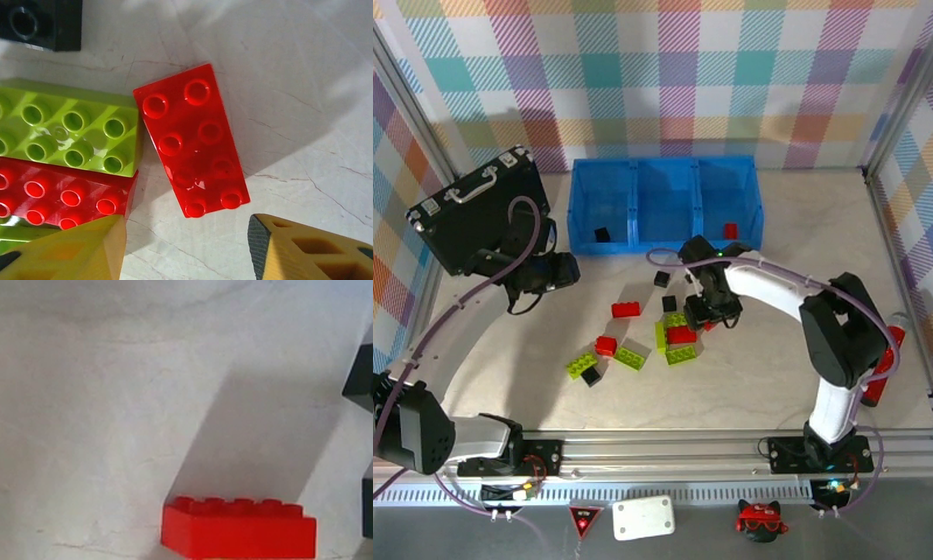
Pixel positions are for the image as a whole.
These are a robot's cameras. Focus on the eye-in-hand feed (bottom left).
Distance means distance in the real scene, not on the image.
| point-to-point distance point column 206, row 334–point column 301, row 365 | 2.3 inches. |
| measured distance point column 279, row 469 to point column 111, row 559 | 3.9 inches. |
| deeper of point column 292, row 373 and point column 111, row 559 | Point column 292, row 373. |
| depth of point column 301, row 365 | 12.2 inches. |
